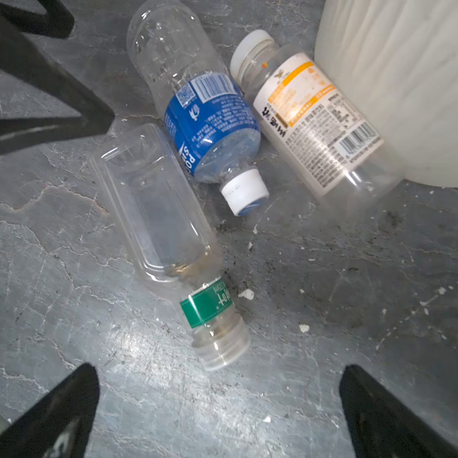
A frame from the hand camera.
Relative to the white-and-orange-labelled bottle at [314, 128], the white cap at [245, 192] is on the left in the image.
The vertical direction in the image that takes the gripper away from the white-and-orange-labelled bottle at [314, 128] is down.
